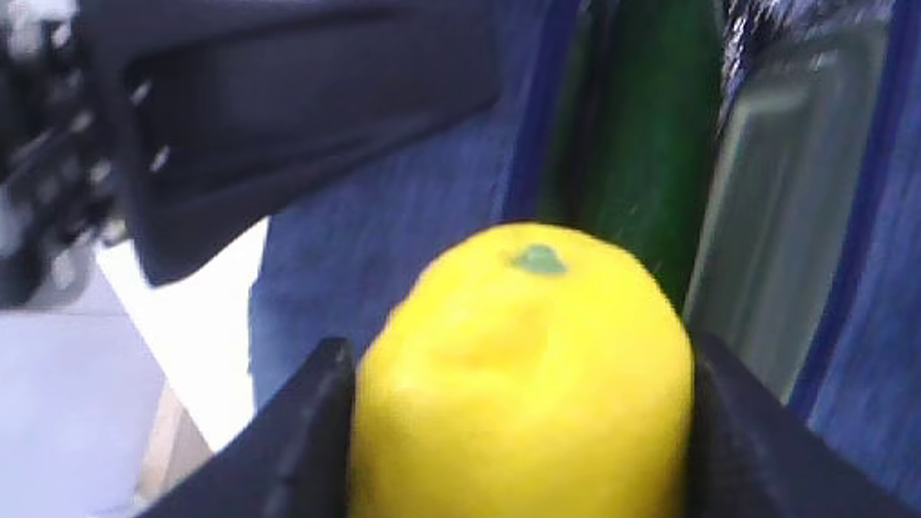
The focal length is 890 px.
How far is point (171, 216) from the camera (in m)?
0.160
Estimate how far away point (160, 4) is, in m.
0.159
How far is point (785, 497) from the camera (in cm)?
8.0
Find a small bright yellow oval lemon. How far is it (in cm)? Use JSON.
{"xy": [524, 386], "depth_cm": 9.6}
